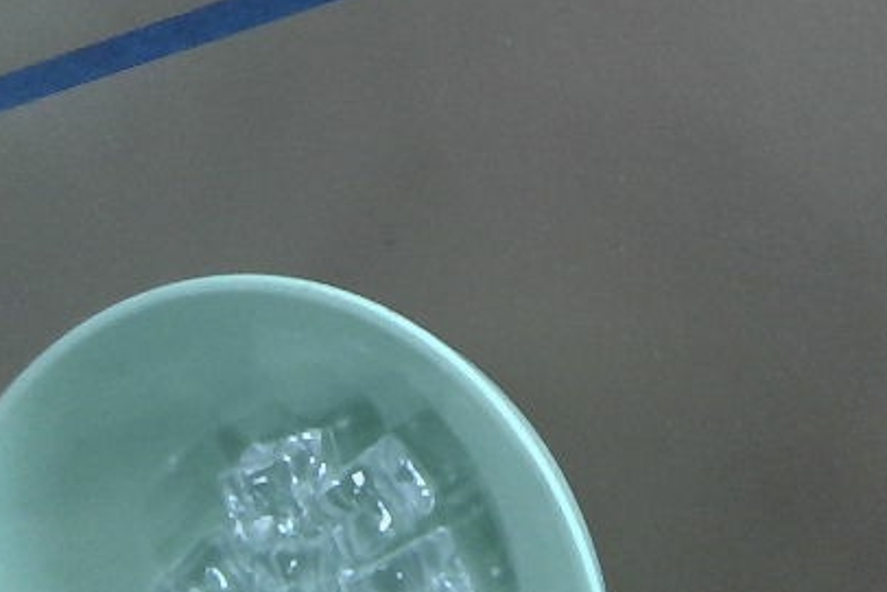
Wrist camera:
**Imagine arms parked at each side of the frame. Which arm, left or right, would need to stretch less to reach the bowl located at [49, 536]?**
left

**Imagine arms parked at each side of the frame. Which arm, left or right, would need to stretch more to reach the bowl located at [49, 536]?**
right

